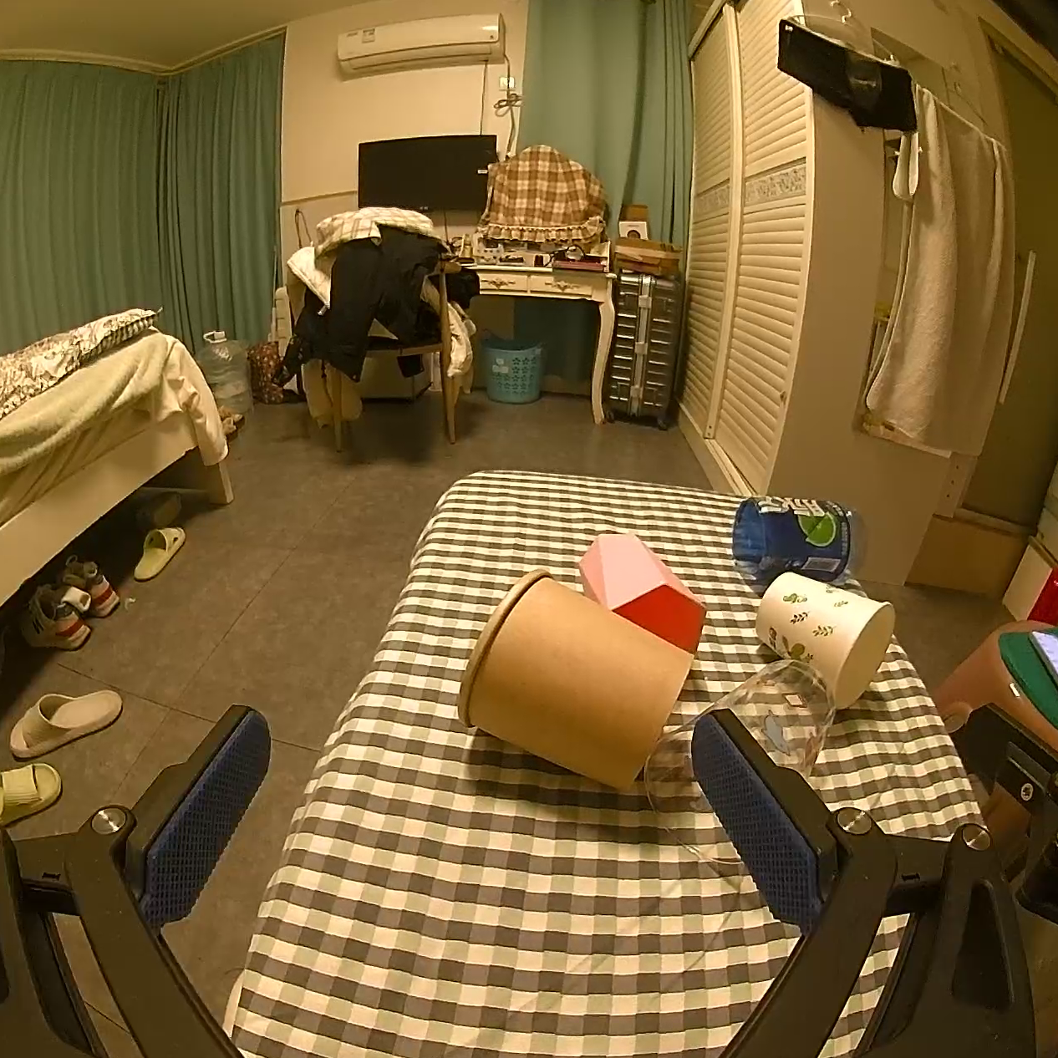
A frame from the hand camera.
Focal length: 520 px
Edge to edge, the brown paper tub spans 8.6cm.
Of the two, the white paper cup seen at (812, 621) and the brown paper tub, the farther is the white paper cup.
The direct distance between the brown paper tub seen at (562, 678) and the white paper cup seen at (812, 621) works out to 17.4cm.
